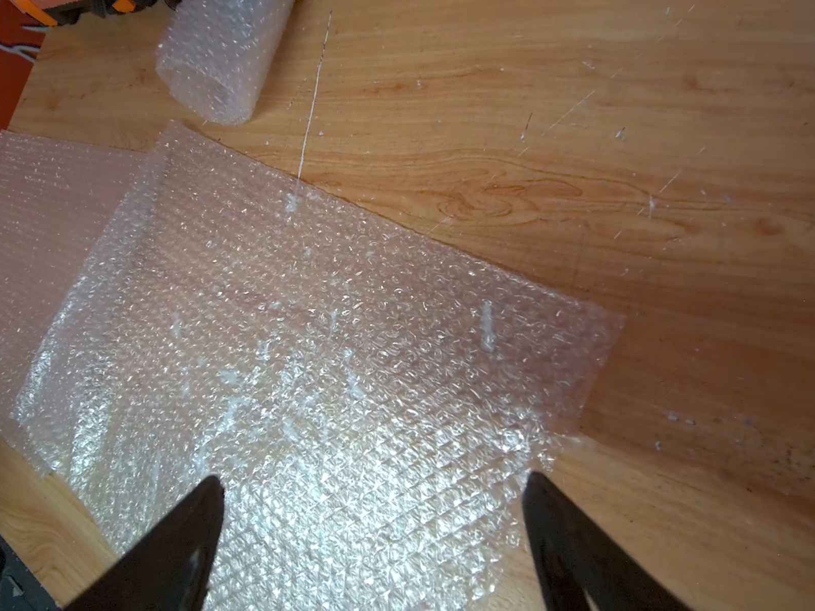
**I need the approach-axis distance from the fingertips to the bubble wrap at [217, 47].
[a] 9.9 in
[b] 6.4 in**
[a]

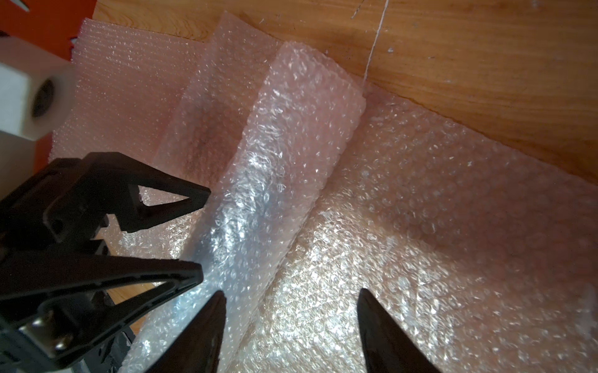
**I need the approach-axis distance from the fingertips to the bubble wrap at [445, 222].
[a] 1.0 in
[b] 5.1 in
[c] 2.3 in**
[c]

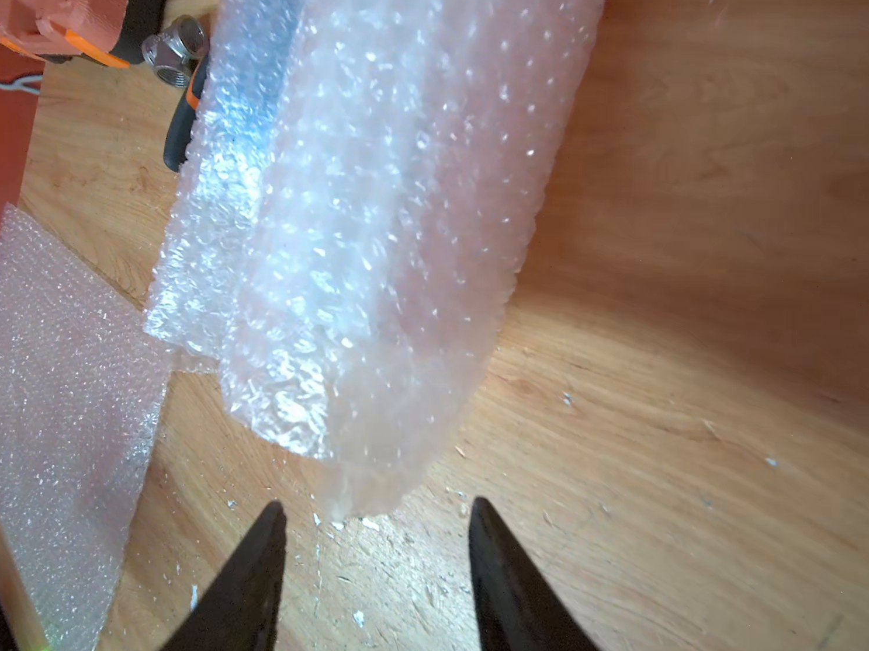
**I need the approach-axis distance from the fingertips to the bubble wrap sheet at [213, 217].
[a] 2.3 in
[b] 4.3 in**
[b]

